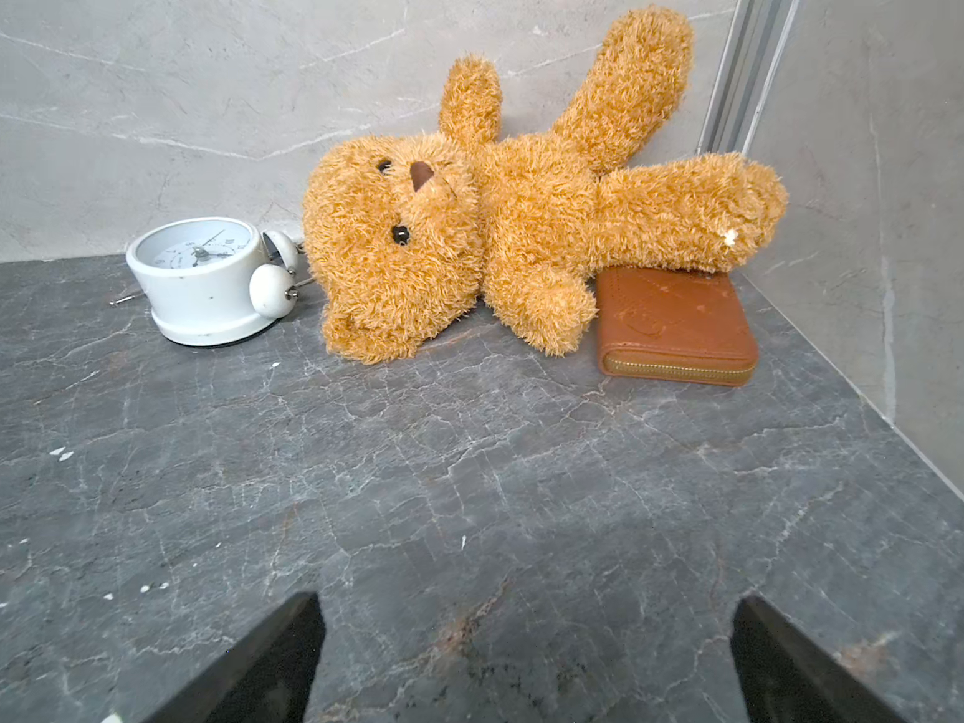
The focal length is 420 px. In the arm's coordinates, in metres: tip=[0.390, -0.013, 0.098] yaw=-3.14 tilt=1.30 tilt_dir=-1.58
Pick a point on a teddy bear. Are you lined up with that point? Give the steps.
Teddy bear: at (444, 219)
Where the gripper would land if lowered vertically: (528, 714)
Offset right in the picture ≈ -0.055 m
Offset up in the picture ≈ 0.206 m
Picture right, in the arm's axes = (cos(yaw), sin(yaw)) = (cos(-3.14), sin(-3.14)) = (-1.000, -0.002)
Picture up, in the arm's axes = (-sin(yaw), cos(yaw)) = (0.002, -1.000)
Move = offset right · picture right + offset up · picture up = -0.055 · (-1.000, -0.002) + 0.206 · (0.002, -1.000) = (0.055, -0.206) m
Goal = tip + move = (0.390, -0.013) + (0.055, -0.206) = (0.445, -0.219) m
Distance to move = √(0.055² + (-0.206)²) = 0.213 m
Lined up (within 0.02 m)? 0.213 ≥ 0.02, so no
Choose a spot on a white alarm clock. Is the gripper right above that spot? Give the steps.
White alarm clock: at (212, 282)
Where the gripper would land if lowered vertically: (528, 714)
Offset right in the picture ≈ -0.199 m
Offset up in the picture ≈ 0.189 m
Picture right, in the arm's axes = (cos(yaw), sin(yaw)) = (cos(-3.14), sin(-3.14)) = (-1.000, -0.002)
Picture up, in the arm's axes = (-sin(yaw), cos(yaw)) = (0.002, -1.000)
Move = offset right · picture right + offset up · picture up = -0.199 · (-1.000, -0.002) + 0.189 · (0.002, -1.000) = (0.199, -0.189) m
Goal = tip + move = (0.390, -0.013) + (0.199, -0.189) = (0.589, -0.202) m
Distance to move = √(0.199² + (-0.189)²) = 0.274 m
Lined up (within 0.02 m)? 0.274 ≥ 0.02, so no
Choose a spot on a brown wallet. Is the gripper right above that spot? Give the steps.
Brown wallet: at (673, 315)
Where the gripper would land if lowered vertically: (528, 714)
Offset right in the picture ≈ 0.094 m
Offset up in the picture ≈ 0.200 m
Picture right, in the arm's axes = (cos(yaw), sin(yaw)) = (cos(-3.14), sin(-3.14)) = (-1.000, -0.002)
Picture up, in the arm's axes = (-sin(yaw), cos(yaw)) = (0.002, -1.000)
Move = offset right · picture right + offset up · picture up = 0.094 · (-1.000, -0.002) + 0.200 · (0.002, -1.000) = (-0.094, -0.200) m
Goal = tip + move = (0.390, -0.013) + (-0.094, -0.200) = (0.296, -0.213) m
Distance to move = √((-0.094)² + (-0.200)²) = 0.221 m
Lined up (within 0.02 m)? 0.221 ≥ 0.02, so no
